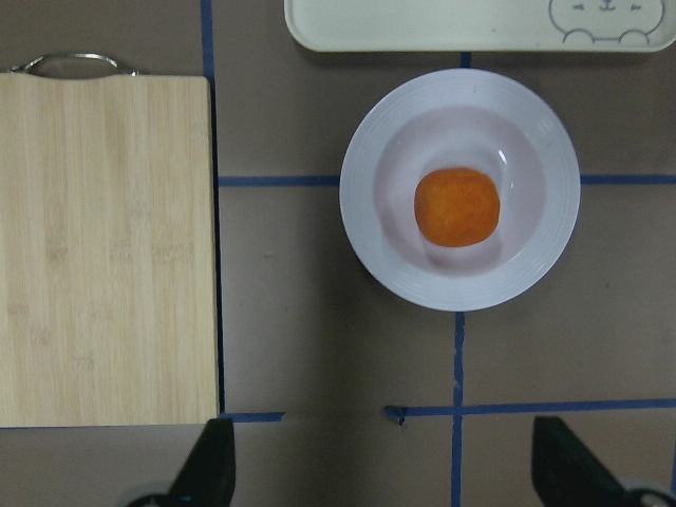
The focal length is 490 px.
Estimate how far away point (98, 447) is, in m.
0.48
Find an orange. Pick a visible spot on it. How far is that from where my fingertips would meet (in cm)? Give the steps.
Where the fingertips would meet: at (378, 430), depth ≈ 16.0 cm
Orange: at (456, 198), depth ≈ 40.9 cm
Forward = object depth - fingertip depth = 40.9 - 16.0 = 24.9 cm
Right of the fingertips ≈ 8.4 cm
Down from the fingertips ≈ -10.4 cm
Distance = √(forward² + right² + down²) = √(24.9² + 8.4² + (-10.4)²) = 28.3 cm
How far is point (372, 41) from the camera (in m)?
0.46
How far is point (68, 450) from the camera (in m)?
0.48
